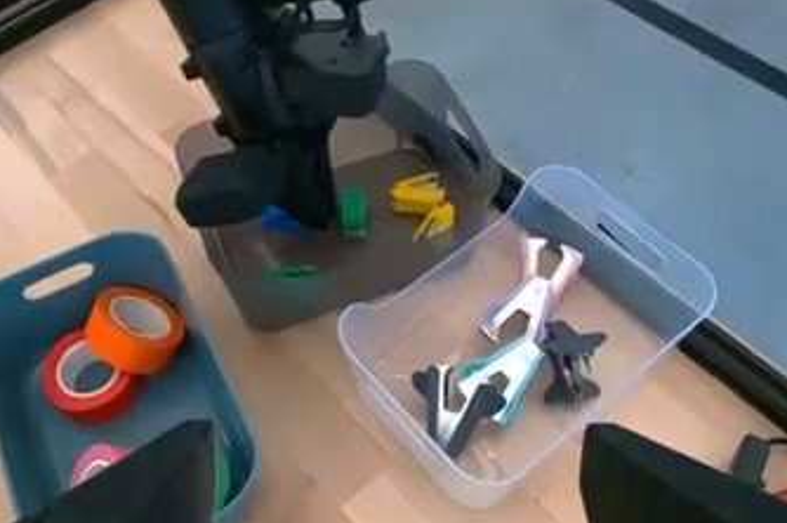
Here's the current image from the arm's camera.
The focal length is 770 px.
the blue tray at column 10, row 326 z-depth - 499 millimeters
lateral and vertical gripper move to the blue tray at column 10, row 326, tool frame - left by 222 millimeters, down by 120 millimeters
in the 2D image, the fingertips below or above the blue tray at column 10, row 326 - below
